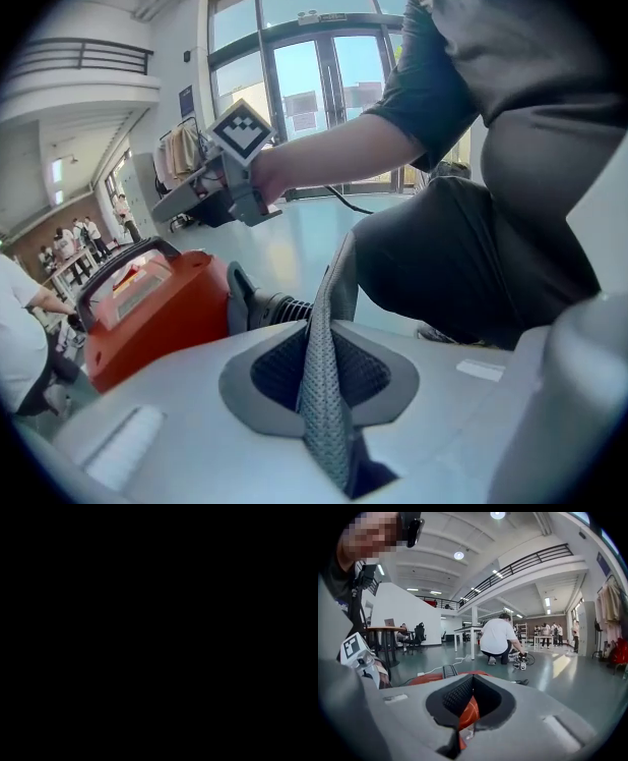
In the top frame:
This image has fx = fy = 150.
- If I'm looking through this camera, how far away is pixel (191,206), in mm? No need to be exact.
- 162mm
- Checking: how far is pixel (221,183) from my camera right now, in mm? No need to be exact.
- 166mm
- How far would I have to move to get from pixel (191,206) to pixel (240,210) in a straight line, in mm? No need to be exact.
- 66mm
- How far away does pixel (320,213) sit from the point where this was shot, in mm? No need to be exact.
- 1610mm
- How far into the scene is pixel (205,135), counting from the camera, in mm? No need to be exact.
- 1457mm
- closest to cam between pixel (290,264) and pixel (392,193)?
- pixel (290,264)
